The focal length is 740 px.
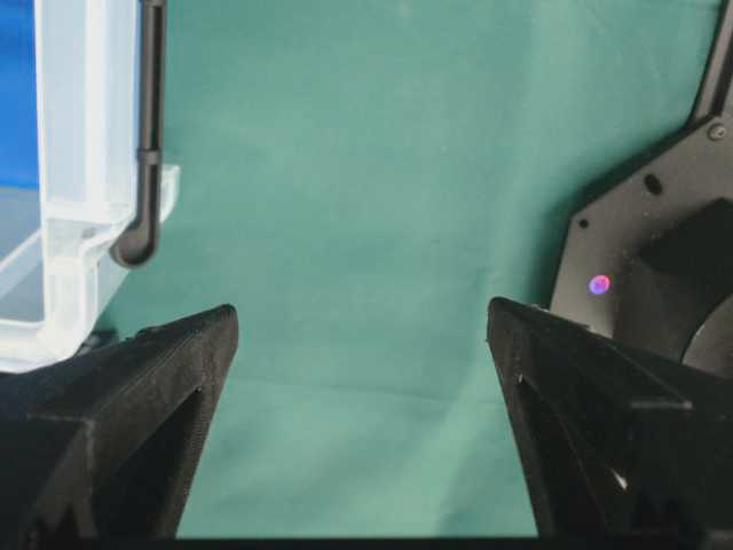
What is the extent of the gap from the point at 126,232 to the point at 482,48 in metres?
0.200

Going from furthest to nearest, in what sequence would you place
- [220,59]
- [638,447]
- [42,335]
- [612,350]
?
1. [220,59]
2. [42,335]
3. [612,350]
4. [638,447]

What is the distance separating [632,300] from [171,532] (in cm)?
33.3

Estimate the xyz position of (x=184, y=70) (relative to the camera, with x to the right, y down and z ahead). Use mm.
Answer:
(-89, -108, 376)

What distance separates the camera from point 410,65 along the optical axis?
0.379m

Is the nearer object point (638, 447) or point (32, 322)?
point (638, 447)

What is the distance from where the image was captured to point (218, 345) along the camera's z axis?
0.153 meters

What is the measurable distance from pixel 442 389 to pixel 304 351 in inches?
3.52

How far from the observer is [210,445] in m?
0.477

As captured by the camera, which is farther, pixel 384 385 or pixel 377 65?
pixel 384 385

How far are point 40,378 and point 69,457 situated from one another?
0.064ft

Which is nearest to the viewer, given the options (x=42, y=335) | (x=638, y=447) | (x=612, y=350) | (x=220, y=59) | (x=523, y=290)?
(x=638, y=447)

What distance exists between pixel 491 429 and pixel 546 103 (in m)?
0.206

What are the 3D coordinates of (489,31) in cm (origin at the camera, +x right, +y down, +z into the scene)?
(6.4, -12.7, 37.3)

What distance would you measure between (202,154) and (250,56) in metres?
0.058

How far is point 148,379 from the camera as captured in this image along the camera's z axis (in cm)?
11.6

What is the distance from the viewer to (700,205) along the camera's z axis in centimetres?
37.9

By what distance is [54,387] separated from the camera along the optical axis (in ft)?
0.341

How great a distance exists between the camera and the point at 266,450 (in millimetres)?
481

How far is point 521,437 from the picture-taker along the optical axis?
137mm

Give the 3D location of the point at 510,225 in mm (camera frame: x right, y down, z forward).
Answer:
(83, -34, 417)

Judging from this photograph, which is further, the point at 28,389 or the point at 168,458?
the point at 168,458

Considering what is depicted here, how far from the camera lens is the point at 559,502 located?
120mm
